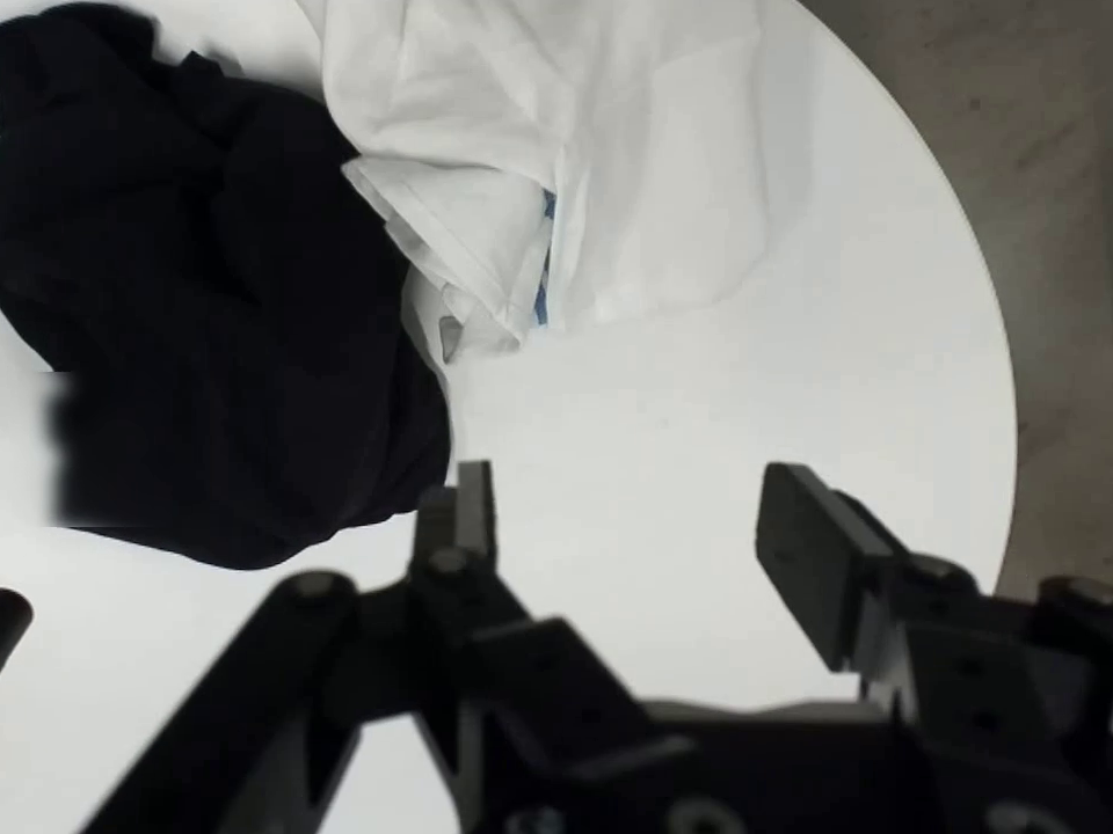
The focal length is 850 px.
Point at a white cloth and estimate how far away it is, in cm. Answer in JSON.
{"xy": [508, 100], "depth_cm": 44.6}
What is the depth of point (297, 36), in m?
0.453
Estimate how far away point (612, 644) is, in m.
0.650
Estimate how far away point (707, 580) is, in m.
0.627
